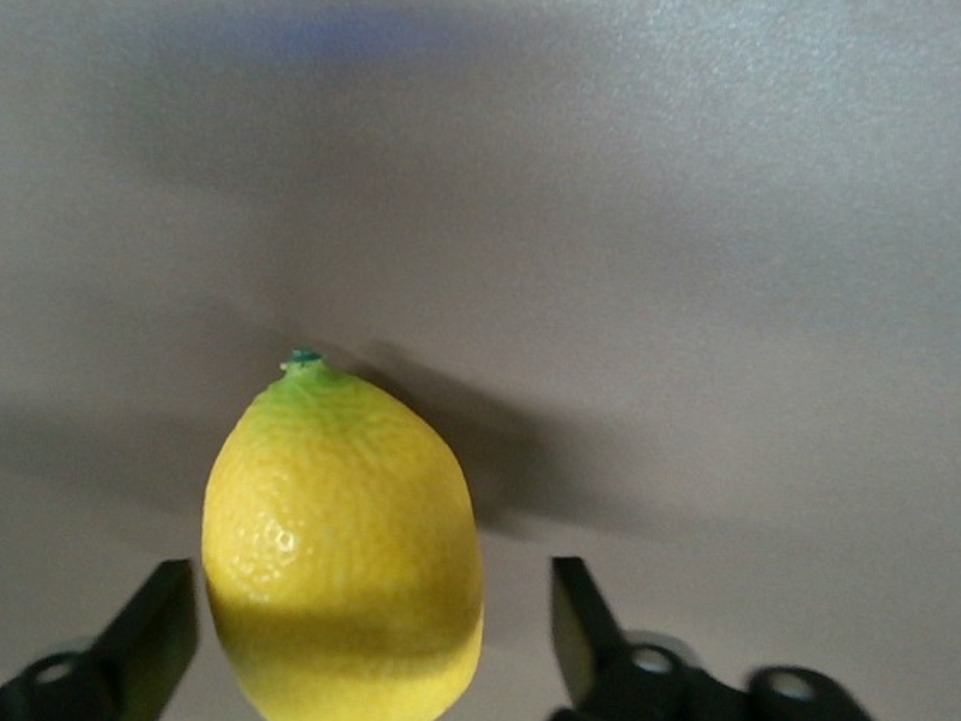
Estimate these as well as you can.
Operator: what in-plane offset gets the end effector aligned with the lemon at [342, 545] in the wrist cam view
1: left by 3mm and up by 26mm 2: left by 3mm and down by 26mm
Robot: 1: left by 3mm and up by 26mm
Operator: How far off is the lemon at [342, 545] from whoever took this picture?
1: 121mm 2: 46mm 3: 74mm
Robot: 1: 121mm
